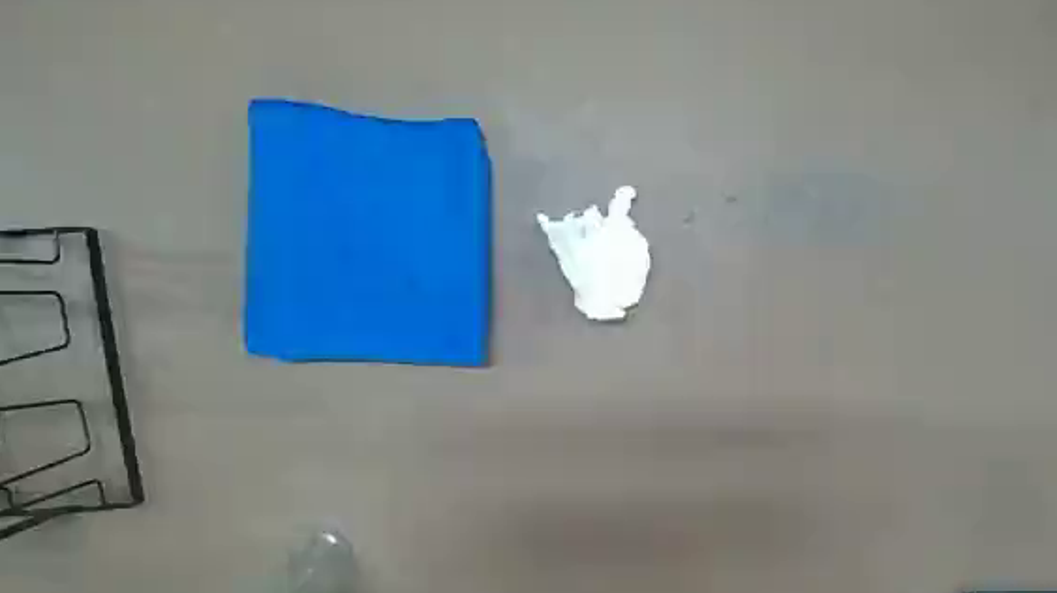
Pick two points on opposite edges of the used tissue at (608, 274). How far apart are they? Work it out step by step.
Physical size ≈ 8.8 cm
Edge pixels: (587, 209), (623, 318)
Size in pixels = √((623 − 587)² + (318 − 209)²) = 115 px
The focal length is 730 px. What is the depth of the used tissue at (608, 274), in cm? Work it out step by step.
Depth = focal length × physical size ÷ size in pixels = 730 × 8.8 ÷ 115 = 55.9 cm
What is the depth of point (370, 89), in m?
0.555
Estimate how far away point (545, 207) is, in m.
0.568
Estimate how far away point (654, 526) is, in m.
0.607
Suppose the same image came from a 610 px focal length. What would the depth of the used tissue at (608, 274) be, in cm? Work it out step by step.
Depth = focal length × physical size ÷ size in pixels = 610 × 8.8 ÷ 115 = 46.7 cm
